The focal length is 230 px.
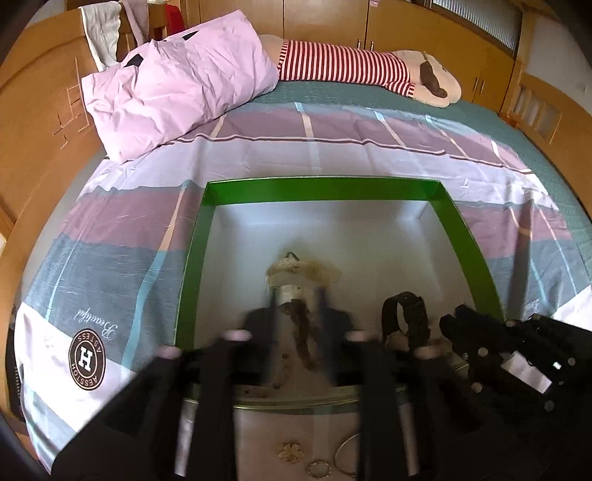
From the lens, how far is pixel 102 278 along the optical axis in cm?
22.3

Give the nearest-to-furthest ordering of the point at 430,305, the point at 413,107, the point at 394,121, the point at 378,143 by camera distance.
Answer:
the point at 430,305 < the point at 378,143 < the point at 394,121 < the point at 413,107

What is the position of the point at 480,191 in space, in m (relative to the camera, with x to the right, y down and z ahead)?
(0.378, -0.090, 0.345)

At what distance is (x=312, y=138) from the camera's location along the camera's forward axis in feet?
1.382

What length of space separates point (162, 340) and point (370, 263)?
24.3 cm

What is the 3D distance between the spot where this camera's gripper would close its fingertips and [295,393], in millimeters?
107

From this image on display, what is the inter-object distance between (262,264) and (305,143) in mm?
269

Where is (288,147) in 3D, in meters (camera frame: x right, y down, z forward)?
(-0.014, -0.162, 0.397)

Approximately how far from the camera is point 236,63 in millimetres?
458

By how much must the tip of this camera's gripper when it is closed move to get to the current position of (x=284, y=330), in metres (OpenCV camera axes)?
(-0.011, 0.054, 0.067)

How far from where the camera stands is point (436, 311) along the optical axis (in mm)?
209

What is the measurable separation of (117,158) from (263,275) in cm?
42.0

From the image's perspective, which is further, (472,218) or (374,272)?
(472,218)

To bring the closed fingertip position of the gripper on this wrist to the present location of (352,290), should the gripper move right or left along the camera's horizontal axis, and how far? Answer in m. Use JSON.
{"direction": "right", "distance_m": 0.059}

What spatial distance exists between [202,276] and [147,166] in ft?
1.064

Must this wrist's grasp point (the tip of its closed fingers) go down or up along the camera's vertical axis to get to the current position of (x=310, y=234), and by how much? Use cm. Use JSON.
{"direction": "up", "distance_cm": 3.5}

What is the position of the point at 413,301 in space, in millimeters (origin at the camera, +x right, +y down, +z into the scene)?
(94, 53, 160)

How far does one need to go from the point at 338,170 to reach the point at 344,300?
0.729 ft

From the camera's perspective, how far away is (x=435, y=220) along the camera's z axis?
0.823 feet

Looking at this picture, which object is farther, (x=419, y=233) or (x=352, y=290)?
(x=419, y=233)

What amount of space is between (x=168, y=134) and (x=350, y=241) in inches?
17.08

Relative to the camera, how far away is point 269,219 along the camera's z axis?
0.886 ft

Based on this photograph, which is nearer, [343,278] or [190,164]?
[343,278]

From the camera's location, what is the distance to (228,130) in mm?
445

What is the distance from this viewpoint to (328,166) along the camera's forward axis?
1.196 feet

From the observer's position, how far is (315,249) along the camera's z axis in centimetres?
26.0

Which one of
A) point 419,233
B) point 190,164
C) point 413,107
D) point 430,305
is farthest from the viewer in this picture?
point 413,107
